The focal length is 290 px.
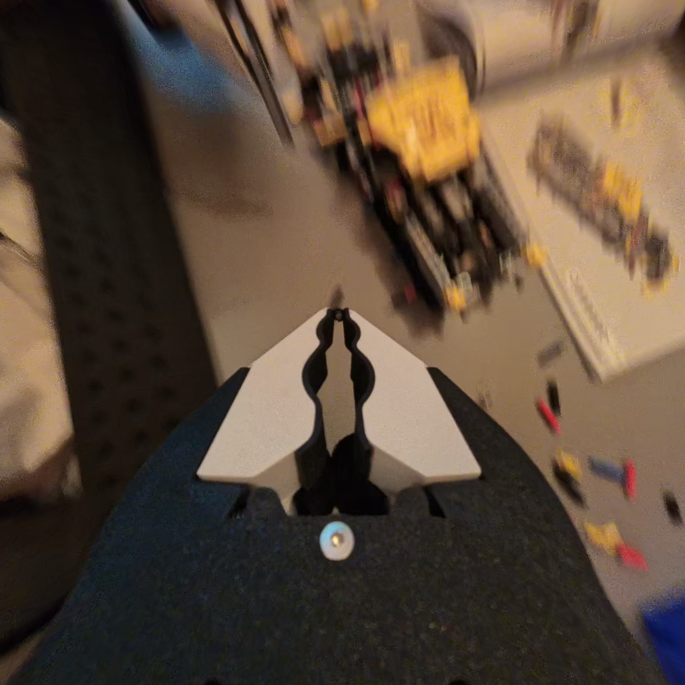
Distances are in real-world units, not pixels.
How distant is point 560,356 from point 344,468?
193 millimetres

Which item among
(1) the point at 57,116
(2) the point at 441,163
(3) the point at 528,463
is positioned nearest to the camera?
(3) the point at 528,463

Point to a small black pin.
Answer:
[338, 315]

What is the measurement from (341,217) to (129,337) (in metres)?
0.188

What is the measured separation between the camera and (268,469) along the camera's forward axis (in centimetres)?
6.5

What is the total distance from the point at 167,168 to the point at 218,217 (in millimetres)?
64

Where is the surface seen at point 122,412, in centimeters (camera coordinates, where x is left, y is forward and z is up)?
(15.2, 19.8, -4.8)

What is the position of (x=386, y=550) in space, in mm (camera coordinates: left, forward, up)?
(-7, 48, -35)

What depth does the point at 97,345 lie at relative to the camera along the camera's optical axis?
0.205 m

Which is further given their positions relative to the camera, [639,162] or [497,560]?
[639,162]

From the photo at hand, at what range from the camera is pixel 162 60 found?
261 millimetres

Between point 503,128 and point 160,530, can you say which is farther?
point 503,128

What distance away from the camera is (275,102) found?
0.174 m

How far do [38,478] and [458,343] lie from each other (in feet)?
1.160

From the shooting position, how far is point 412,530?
51mm

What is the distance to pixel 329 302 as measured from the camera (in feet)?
0.770

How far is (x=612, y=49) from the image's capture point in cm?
25.2

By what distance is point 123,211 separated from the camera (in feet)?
0.721
